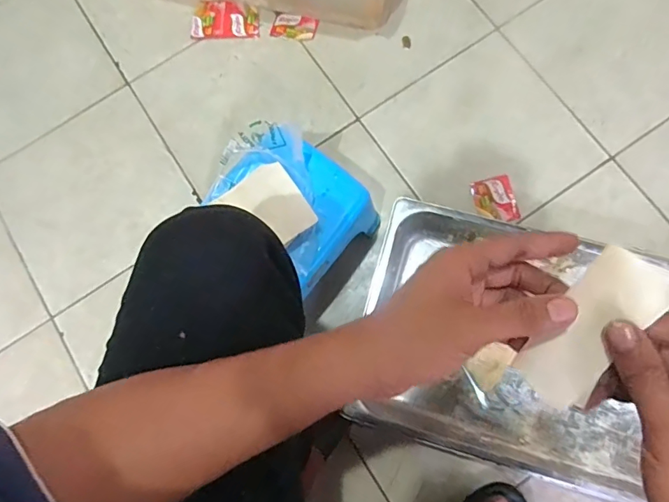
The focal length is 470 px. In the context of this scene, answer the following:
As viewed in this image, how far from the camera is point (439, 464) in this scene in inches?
27.42

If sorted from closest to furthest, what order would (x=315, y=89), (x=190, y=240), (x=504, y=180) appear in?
(x=190, y=240), (x=504, y=180), (x=315, y=89)

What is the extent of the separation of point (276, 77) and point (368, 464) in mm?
660

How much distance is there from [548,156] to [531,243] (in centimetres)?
53.4

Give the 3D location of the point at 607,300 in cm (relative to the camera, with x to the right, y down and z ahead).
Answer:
(16.0, 2.8, 27.1)

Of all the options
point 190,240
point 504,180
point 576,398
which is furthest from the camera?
point 504,180

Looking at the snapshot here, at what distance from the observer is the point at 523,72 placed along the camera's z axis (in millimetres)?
793

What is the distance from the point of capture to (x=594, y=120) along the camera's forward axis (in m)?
0.77

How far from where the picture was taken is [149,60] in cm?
86.6

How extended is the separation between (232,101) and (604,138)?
2.105 ft

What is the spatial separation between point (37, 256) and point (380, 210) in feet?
1.95

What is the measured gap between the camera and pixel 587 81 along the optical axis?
783mm

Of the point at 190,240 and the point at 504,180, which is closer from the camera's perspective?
the point at 190,240

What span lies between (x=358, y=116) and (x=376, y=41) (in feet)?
0.51

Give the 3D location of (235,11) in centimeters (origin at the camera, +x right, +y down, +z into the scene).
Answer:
(-18.3, -44.5, 86.8)

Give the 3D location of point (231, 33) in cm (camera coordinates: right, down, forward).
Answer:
(-19.0, -40.3, 86.8)

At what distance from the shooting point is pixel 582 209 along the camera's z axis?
744 mm

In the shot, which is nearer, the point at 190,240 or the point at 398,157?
the point at 190,240

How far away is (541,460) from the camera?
2.164 feet

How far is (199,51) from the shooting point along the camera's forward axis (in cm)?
86.6

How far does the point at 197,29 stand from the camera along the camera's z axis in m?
0.88

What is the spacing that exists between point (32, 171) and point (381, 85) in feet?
2.10
